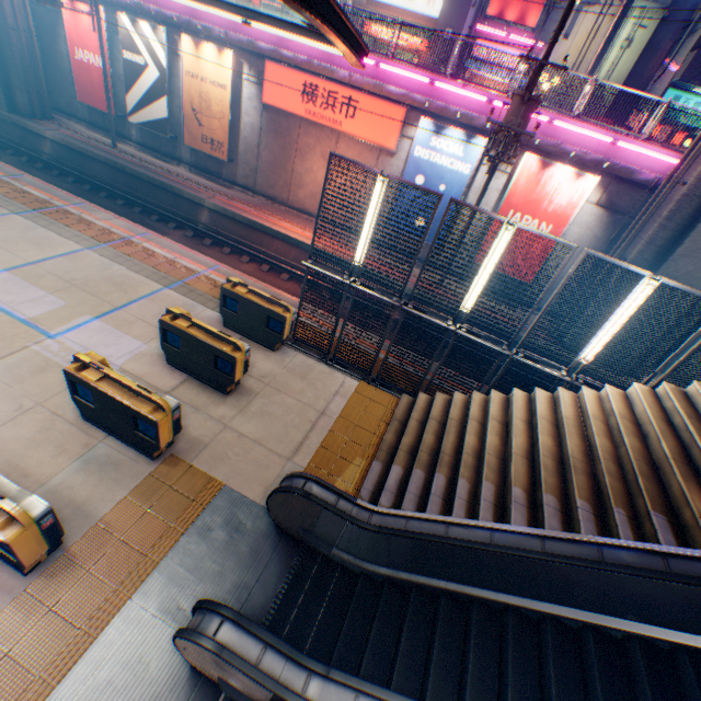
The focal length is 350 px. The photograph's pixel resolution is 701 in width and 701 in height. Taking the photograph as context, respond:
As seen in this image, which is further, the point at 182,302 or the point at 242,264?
the point at 242,264

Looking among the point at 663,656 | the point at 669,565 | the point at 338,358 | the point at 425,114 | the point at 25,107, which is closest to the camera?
the point at 669,565

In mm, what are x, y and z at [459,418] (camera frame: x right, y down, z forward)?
(2402, 1509, 7727)

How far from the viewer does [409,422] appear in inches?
312

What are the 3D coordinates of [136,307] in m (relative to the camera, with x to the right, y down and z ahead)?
(-5.70, -1.15, 9.33)

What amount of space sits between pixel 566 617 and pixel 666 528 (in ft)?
5.79

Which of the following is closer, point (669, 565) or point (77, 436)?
point (669, 565)

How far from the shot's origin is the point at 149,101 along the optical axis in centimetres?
1750

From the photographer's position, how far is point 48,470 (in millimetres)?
5691

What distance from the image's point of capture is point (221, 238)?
15836 millimetres

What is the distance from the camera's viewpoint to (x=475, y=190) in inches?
578

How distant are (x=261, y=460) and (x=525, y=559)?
4672 mm

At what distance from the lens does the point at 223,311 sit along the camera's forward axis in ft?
30.7

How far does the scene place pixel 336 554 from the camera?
18.1 ft

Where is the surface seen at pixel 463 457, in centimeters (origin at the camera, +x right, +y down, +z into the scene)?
(212, 200, 657)

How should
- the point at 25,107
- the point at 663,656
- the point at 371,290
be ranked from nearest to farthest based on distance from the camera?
the point at 663,656
the point at 371,290
the point at 25,107

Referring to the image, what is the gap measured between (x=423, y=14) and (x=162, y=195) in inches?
736

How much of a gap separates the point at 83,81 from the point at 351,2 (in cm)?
1620

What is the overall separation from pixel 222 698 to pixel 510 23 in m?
30.7

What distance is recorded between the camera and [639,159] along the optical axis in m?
12.6

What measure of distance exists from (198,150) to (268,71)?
525 cm

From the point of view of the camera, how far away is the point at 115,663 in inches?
167

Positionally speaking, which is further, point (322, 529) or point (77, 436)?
point (77, 436)
